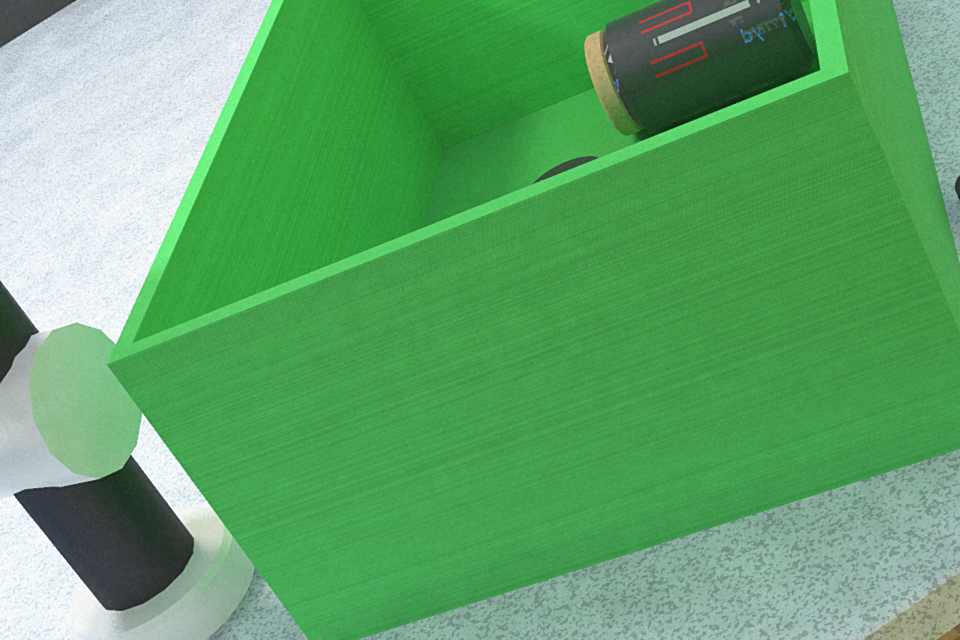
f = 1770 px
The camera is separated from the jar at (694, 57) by 1262 mm.
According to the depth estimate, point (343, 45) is 1358 mm from the camera.
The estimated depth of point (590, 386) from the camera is 890 mm.
